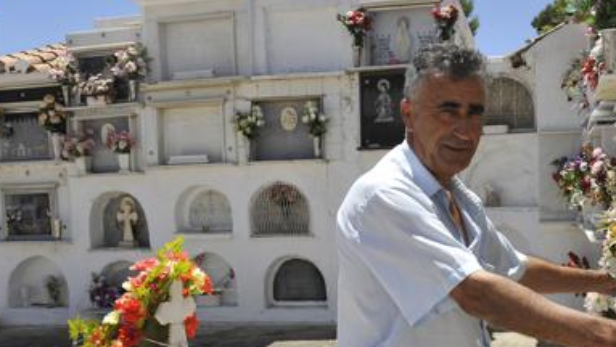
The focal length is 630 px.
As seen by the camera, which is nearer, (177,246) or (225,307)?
(177,246)

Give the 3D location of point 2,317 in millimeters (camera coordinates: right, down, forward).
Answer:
(-7746, 3685, 16934)

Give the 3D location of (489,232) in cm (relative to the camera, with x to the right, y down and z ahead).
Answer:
(81, 26, 274)

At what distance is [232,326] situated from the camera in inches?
569

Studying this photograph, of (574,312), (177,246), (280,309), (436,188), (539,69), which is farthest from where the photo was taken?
(280,309)

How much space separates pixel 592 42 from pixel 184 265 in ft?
19.3

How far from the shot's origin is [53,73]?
16095 mm

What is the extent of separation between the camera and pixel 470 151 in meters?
2.43

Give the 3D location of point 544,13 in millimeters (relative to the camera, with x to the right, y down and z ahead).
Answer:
(8738, -5931, 22758)

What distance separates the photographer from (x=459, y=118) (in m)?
2.38

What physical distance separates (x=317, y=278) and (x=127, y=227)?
4885 millimetres

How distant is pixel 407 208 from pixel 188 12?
549 inches

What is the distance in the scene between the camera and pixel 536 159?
40.5ft

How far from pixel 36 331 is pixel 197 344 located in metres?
5.18

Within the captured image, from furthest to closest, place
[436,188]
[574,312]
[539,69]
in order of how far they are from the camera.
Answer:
[539,69] → [436,188] → [574,312]

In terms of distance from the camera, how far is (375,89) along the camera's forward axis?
13.6 meters

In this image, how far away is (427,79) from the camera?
240 cm

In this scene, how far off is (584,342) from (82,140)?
614 inches

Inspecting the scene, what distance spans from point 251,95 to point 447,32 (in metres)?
4.66

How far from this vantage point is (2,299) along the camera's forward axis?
16928 millimetres

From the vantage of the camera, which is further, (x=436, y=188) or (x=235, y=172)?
(x=235, y=172)

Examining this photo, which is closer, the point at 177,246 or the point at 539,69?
the point at 177,246

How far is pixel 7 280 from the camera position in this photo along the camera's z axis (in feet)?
55.4
